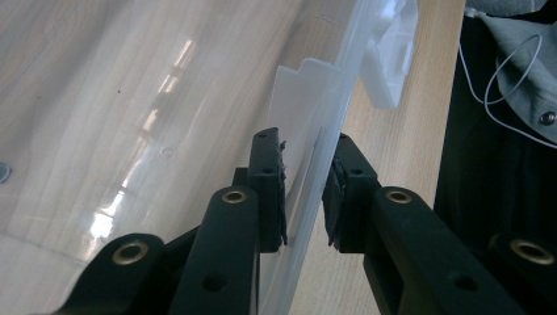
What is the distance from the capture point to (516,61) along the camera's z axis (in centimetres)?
26.5

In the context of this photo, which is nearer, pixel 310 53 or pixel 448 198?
pixel 310 53

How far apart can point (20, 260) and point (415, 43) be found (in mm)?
292

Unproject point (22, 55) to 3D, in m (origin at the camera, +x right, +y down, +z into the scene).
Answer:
(-0.163, -0.065, 0.180)

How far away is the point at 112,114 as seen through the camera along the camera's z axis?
176 mm

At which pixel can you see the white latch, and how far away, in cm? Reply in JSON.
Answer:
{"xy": [396, 54], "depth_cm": 15.0}

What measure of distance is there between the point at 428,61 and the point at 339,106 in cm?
18.1

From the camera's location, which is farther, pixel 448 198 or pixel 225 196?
pixel 448 198

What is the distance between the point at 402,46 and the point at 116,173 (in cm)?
17.6

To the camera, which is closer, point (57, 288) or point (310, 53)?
point (57, 288)

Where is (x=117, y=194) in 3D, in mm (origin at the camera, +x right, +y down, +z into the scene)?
(-92, 21, 162)

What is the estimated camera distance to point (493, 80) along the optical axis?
0.953 feet

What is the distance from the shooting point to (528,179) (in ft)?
0.730

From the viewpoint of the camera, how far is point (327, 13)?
221 millimetres

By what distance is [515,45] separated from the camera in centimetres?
27.8

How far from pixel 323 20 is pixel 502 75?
202 mm

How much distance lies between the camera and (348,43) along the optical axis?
0.089 metres

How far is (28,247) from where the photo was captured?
0.490 feet
